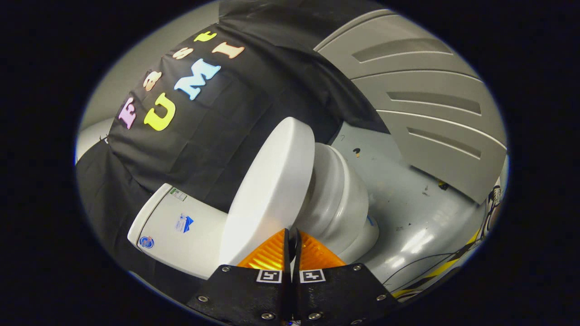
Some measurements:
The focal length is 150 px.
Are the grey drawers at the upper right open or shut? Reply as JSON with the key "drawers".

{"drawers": "shut"}

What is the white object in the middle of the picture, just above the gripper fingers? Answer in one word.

Toilet

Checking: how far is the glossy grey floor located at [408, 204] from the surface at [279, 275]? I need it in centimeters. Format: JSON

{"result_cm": 51.4}

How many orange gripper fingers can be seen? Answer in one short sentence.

There are two orange gripper fingers.

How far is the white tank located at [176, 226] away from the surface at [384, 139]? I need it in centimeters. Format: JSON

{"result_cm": 92.5}

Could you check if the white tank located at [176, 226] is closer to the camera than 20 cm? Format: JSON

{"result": false}

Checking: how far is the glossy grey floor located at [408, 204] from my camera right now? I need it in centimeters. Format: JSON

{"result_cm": 38.2}

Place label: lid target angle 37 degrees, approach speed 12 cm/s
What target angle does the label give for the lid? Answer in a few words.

37 degrees

